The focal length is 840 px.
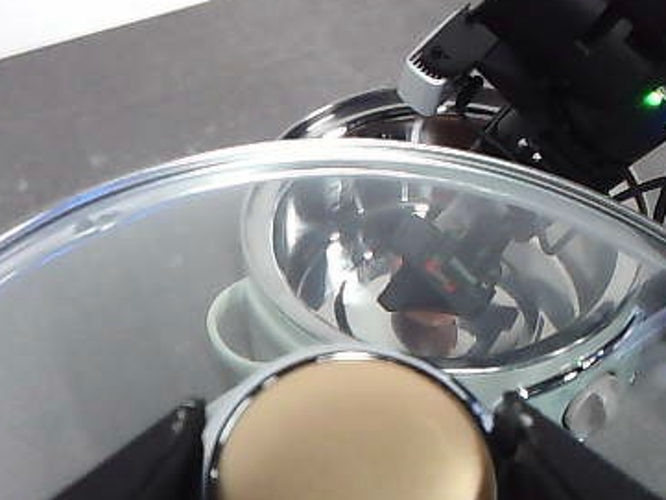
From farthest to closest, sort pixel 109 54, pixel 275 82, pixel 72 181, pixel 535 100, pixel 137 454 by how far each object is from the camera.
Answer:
pixel 109 54 → pixel 275 82 → pixel 72 181 → pixel 535 100 → pixel 137 454

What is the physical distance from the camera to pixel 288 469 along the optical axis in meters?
0.106

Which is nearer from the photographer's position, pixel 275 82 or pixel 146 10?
pixel 275 82

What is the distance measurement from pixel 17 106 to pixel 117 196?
0.674 metres

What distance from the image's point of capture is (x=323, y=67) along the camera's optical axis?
0.821 m

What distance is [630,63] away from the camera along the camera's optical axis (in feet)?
1.165

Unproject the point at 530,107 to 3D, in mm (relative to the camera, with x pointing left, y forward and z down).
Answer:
(-91, 383, -65)

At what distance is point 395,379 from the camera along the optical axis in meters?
0.114

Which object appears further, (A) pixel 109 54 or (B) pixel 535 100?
(A) pixel 109 54

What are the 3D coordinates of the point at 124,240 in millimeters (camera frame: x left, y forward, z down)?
(50, 202, -2)

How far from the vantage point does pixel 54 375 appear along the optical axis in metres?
0.192

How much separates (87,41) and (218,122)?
21.1 centimetres

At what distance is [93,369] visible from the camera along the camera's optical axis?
196mm

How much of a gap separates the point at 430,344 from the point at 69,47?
2.511 feet

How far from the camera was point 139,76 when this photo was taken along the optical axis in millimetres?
835

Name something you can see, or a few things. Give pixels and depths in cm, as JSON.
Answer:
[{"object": "knob", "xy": [353, 493], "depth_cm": 10.4}, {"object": "lid", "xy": [80, 345], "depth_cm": 19.6}]

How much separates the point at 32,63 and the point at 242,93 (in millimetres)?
232

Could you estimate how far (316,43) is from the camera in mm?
850
